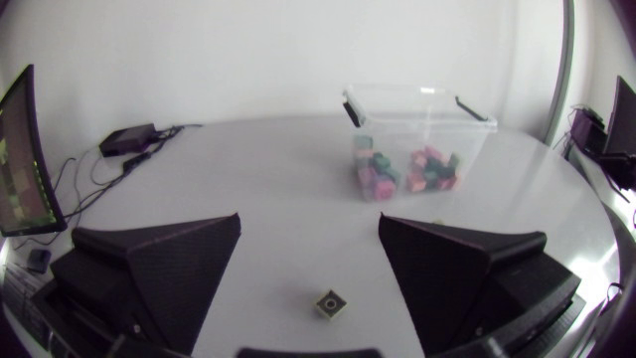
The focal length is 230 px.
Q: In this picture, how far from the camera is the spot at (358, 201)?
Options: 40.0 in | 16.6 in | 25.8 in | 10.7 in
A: 16.6 in
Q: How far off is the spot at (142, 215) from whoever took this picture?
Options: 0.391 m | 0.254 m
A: 0.391 m
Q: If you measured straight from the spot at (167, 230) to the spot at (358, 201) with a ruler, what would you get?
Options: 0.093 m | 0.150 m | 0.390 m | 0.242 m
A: 0.390 m
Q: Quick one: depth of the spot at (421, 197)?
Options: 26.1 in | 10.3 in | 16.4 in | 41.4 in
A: 16.4 in
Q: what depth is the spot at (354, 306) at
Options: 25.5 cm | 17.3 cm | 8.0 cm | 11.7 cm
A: 25.5 cm
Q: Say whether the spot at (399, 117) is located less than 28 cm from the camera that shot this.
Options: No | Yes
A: No
